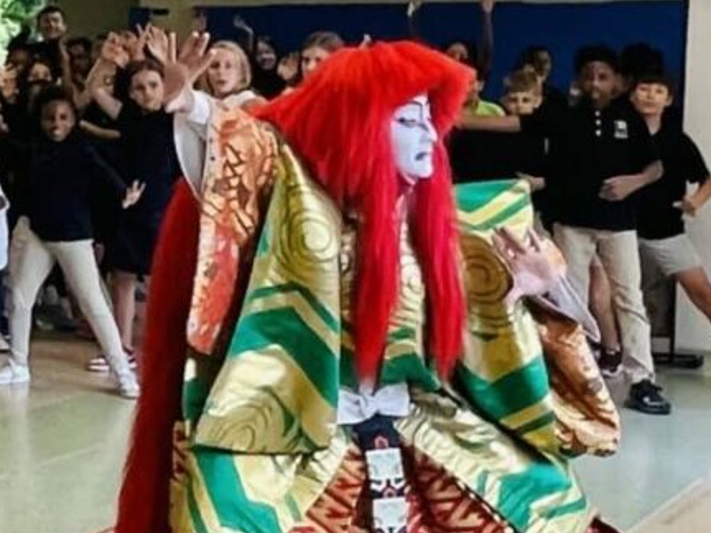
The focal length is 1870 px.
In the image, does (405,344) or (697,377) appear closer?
(405,344)

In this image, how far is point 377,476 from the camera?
3917 mm

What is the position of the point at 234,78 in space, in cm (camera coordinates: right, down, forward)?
(-46, -72, 710)

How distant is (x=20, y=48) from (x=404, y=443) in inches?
284

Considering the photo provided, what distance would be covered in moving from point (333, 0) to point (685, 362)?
18.8 feet

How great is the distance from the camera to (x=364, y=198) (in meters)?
3.87

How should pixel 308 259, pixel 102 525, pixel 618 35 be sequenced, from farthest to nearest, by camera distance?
pixel 618 35 > pixel 102 525 > pixel 308 259

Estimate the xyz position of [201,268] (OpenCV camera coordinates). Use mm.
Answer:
(-319, 5, 3866)

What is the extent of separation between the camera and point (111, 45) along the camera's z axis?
21.8 feet

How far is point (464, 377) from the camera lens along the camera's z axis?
158 inches

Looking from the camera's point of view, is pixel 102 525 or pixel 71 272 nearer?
pixel 102 525

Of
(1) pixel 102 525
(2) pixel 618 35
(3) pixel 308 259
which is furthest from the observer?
(2) pixel 618 35

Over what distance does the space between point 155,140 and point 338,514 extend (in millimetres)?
4360

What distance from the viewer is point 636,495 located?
19.9 ft

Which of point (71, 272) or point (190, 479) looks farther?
point (71, 272)

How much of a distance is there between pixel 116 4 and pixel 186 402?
39.9 ft

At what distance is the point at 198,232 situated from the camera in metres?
3.95

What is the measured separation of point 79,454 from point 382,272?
288 cm

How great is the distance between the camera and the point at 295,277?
3.86m

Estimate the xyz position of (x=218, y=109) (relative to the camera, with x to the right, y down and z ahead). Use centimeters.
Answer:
(-30, -35, 414)

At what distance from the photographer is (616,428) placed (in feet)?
13.6

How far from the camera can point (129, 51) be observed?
682 cm

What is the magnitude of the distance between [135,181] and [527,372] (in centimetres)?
433
